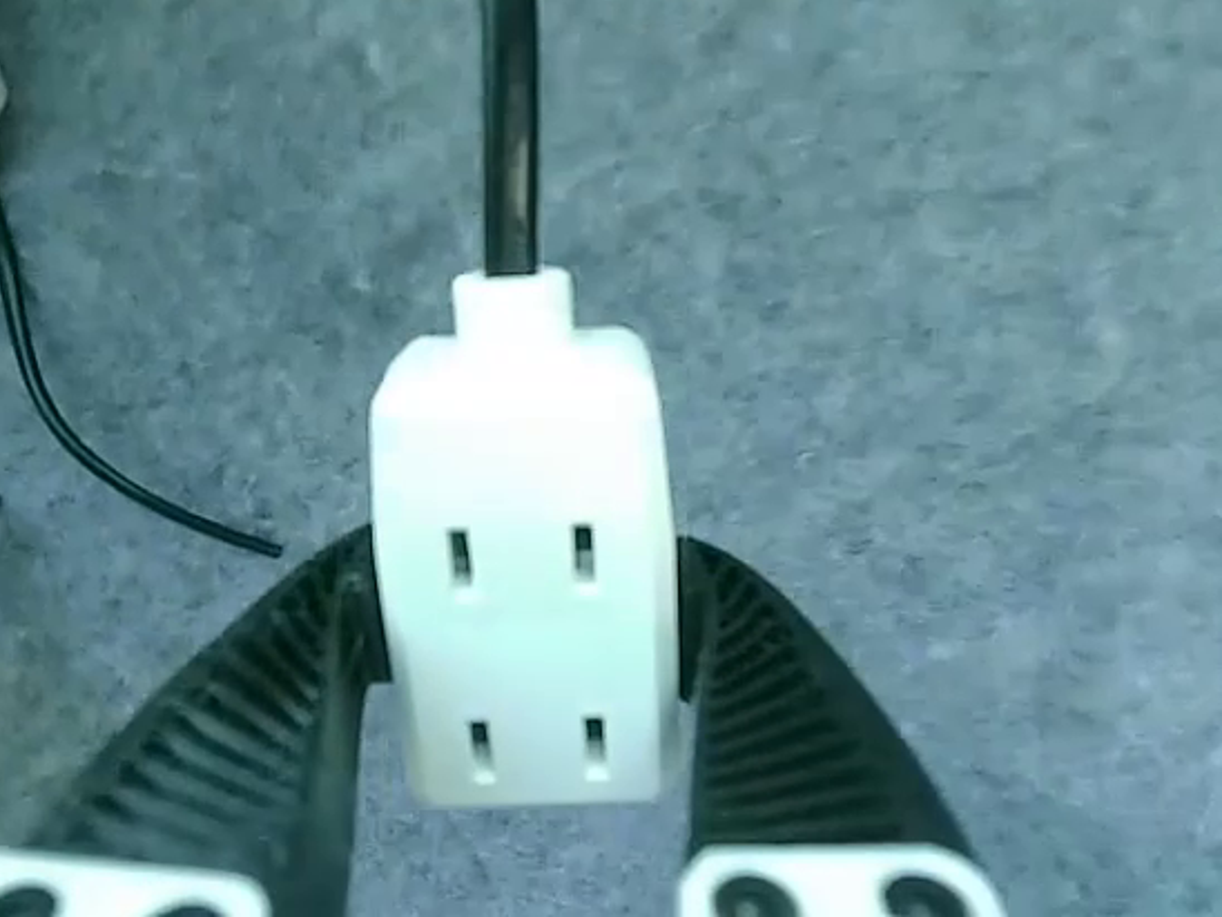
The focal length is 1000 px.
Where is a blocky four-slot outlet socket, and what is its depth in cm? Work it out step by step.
Position in the image: (513, 494)
Edges: (508, 277), (539, 803)
Span in the image = √((539 − 508)² + (803 − 277)²) = 527 px
Physical span ≈ 6.1 cm
Depth = focal length × physical span / span in the image = 1000 × 6.1 / 527 = 11.6 cm
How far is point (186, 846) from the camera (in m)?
0.080
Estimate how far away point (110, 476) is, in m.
0.258
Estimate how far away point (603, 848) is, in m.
0.253
